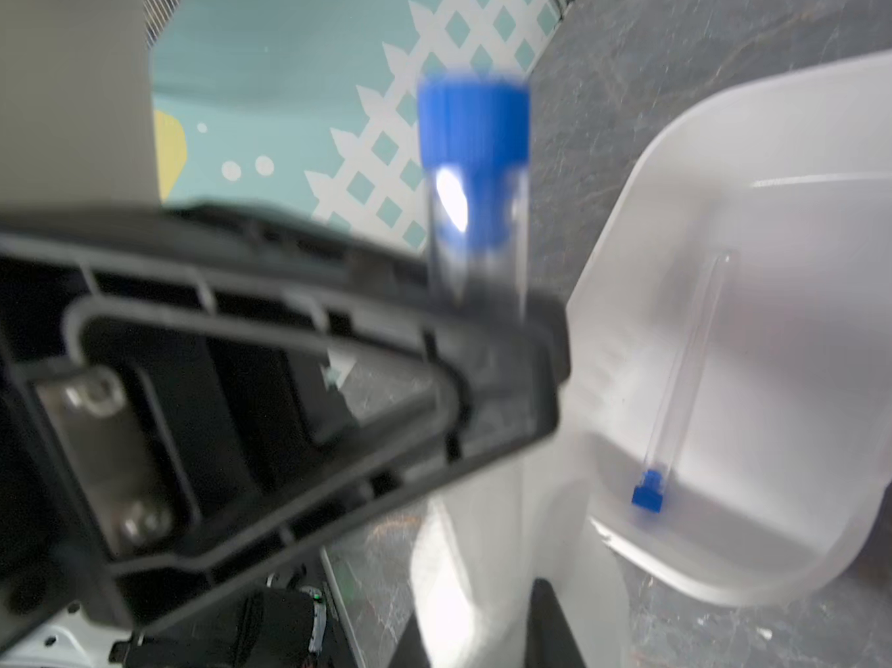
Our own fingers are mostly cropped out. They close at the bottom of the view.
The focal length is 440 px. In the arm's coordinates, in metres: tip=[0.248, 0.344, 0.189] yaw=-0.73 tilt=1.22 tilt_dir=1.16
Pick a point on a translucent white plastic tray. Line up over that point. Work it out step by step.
Translucent white plastic tray: pixel (850, 297)
Spot straight below the gripper: (482, 622)
Gap right in the image ≈ 0.107 m
Gap up in the image ≈ 0.153 m
Image right, in the arm's axes = (cos(yaw), sin(yaw)) = (cos(-0.73), sin(-0.73)) = (0.745, -0.667)
Image up, in the arm's axes = (-sin(yaw), cos(yaw)) = (0.667, 0.745)
Move = gap right × image right + gap up × image up = 0.107 × (0.745, -0.667) + 0.153 × (0.667, 0.745) = (0.182, 0.043) m
Target = tip + move = (0.248, 0.344) + (0.182, 0.043) = (0.430, 0.387) m
Length of the move = √(0.182² + 0.043²) = 0.187 m
Lined up before moving (within 0.02 m)? 0.187 ≥ 0.02, so no
